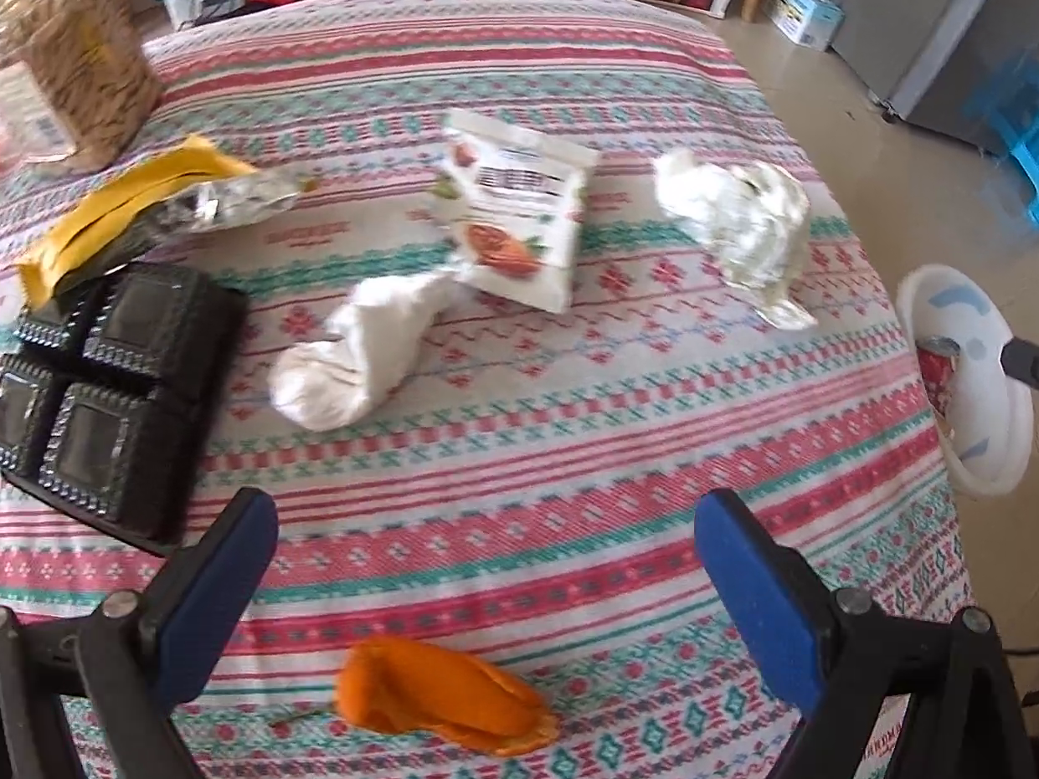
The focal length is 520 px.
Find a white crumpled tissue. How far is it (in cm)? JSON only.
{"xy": [363, 360], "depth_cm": 16.7}
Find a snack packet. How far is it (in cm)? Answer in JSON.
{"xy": [515, 210], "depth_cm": 23.2}
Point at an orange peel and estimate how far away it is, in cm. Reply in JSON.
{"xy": [443, 695], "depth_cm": 13.5}
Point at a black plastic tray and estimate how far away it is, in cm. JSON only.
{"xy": [114, 394], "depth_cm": 14.7}
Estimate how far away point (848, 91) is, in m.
0.958
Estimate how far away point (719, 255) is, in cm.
22.9
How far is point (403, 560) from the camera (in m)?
0.170
